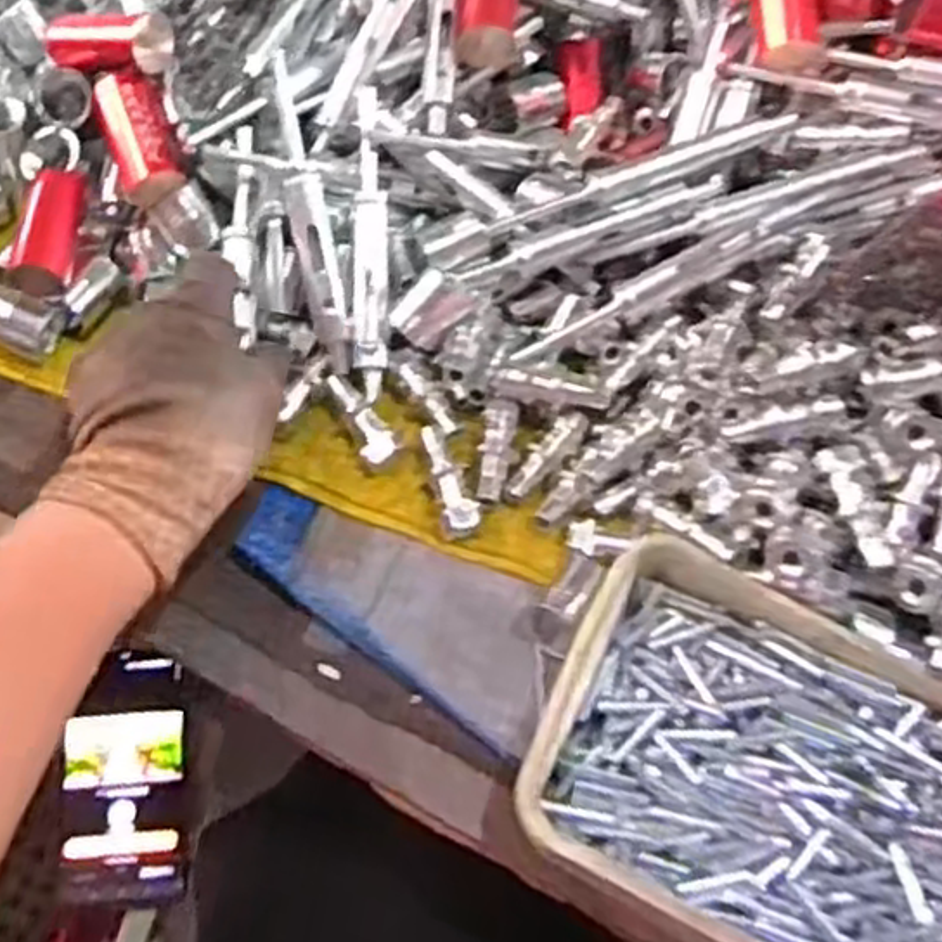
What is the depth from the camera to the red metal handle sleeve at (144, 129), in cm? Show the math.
Edges: (116, 70), (153, 204)
True size across the line of sight ≈ 6.9 cm
Apparent size = √((153 − 116)² + (204 − 70)²) = 139 px
Focal length ≈ 1170 px
Distance from the camera = focal length × true size ÷ apparent size = 1170 × 6.9 ÷ 139 = 58.1 cm
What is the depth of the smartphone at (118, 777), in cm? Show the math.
Edges: (126, 649), (126, 906)
True size across the line of sight ≈ 15.8 cm
Apparent size = 906 − 649 = 257 px
Distance from the camera = focal length × true size ÷ apparent size = 1170 × 15.8 ÷ 257 = 71.9 cm
